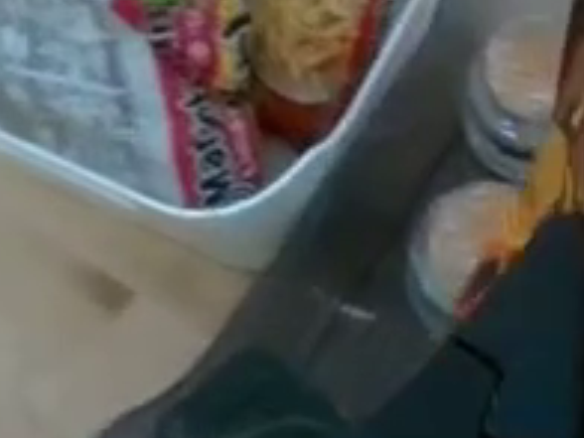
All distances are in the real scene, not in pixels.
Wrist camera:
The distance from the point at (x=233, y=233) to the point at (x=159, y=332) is 7 centimeters.
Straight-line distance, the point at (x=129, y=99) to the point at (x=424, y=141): 11 centimeters.
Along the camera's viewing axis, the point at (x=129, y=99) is 25 centimeters out.
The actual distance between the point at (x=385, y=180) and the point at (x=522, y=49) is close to 8 centimeters.
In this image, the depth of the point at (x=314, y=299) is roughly 31 centimeters.
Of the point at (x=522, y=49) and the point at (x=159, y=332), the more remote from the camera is the point at (x=159, y=332).
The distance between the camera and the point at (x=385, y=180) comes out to 31 centimeters.
